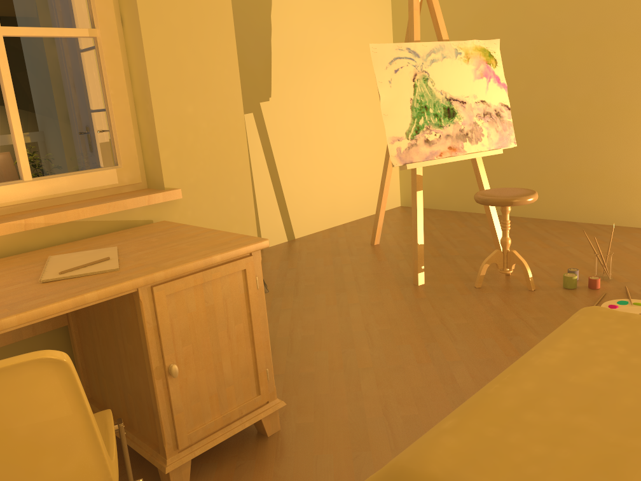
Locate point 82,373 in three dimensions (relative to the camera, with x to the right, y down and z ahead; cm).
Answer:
(-89, 50, 211)

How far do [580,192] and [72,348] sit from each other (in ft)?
13.0

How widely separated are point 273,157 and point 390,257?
4.26 feet

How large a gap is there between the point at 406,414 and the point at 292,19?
11.5 feet

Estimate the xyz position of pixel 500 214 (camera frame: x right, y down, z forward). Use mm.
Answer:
(1628, -239, 5117)

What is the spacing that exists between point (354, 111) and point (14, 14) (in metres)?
3.51

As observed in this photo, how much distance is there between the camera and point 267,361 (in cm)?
198

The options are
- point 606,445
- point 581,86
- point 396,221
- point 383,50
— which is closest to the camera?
point 606,445

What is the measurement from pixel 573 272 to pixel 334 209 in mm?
2360

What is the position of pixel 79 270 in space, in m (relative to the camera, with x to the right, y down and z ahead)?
(-0.71, 0.09, 1.66)

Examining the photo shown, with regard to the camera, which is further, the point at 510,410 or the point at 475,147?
the point at 475,147

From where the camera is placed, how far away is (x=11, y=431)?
0.98m

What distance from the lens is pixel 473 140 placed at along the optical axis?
361cm

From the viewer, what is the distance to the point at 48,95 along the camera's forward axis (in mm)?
2147

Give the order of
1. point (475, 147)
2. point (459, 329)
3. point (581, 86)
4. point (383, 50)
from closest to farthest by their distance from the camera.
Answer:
point (459, 329) → point (383, 50) → point (475, 147) → point (581, 86)

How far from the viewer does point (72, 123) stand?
2.22 metres

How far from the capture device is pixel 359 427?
204 cm

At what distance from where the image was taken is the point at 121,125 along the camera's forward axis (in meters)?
2.33

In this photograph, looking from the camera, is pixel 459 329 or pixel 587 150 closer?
pixel 459 329

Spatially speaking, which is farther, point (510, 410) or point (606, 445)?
point (510, 410)

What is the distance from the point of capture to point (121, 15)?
229 centimetres

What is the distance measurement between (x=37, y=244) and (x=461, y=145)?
2520mm

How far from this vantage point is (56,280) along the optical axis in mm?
1598
